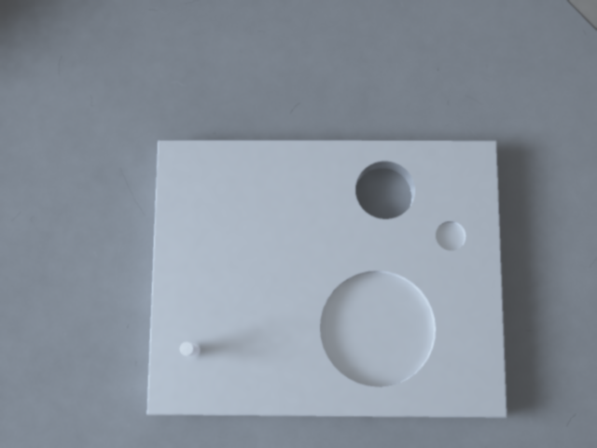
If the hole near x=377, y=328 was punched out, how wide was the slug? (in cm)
Roughly 4.7 cm
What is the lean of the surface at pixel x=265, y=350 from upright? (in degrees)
Roughly 90 degrees
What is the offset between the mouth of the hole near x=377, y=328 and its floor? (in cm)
Roughly 0.5 cm
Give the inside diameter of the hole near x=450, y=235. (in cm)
Roughly 1.2 cm
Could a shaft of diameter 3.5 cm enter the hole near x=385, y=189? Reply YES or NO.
NO
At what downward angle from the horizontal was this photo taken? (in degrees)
Roughly 79 degrees
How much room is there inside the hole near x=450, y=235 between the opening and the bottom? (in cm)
Roughly 0.3 cm
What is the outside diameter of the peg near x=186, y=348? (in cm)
Roughly 0.5 cm
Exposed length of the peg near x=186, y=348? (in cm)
Roughly 2.0 cm
